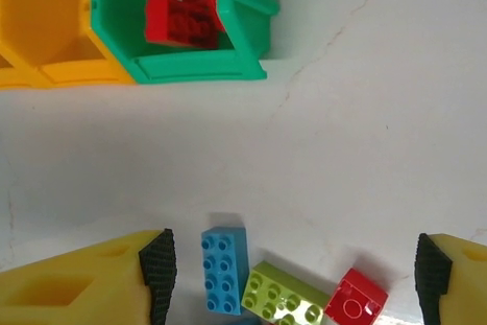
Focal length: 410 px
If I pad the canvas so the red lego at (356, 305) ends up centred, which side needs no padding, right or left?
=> Left
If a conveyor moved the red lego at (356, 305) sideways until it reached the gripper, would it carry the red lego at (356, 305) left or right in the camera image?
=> Left
